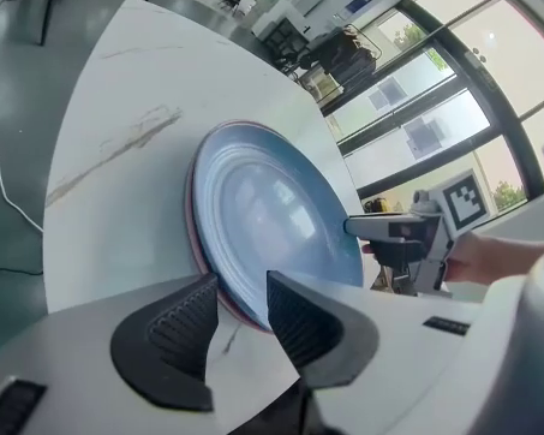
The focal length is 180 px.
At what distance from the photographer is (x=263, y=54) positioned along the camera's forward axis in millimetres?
2543

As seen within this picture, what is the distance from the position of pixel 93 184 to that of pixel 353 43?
10.932 ft

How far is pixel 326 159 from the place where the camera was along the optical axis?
1.616 feet

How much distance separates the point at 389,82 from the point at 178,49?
3.29 metres

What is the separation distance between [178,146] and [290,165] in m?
0.13

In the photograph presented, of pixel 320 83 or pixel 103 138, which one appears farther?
pixel 320 83

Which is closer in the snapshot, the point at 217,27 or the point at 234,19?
the point at 217,27

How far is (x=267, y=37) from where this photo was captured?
2.62 m

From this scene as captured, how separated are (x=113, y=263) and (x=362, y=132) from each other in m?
3.19

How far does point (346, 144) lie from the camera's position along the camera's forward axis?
2751 millimetres

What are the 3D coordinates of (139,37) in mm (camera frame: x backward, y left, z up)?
(-148, 195, 271)

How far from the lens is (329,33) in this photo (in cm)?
202.0

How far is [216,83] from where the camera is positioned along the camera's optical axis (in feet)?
0.82

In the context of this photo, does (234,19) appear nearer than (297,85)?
No

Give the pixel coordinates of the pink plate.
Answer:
(193, 240)

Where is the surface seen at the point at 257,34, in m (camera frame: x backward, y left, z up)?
(-2.593, 0.151, 3.709)

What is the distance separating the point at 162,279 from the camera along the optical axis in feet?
0.44

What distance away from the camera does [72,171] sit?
9.1 cm
